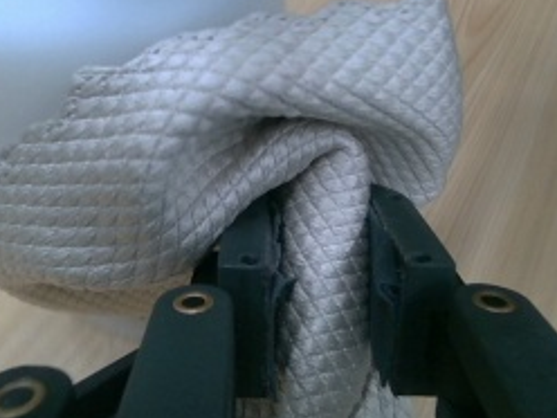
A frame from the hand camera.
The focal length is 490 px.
distance camera to the bunched grey quilted cloth seen at column 239, row 174:
8 centimeters
3D distance between the spot at column 517, row 223 and the spot at column 250, row 326:
16 centimeters
depth at the spot at column 329, row 192:
9 centimeters
d_depth(the spot at column 517, row 223, the spot at column 77, row 115):
13 centimeters
measured distance the spot at column 405, row 369 to the bunched grey quilted cloth seen at column 239, row 174:
4 centimeters
the spot at column 340, row 315 range from camera:
8 centimeters
the spot at column 329, row 192 ↔ the spot at column 72, row 124 distance:
4 centimeters
sensor-to-spot at column 72, row 124 distance:
7 centimeters
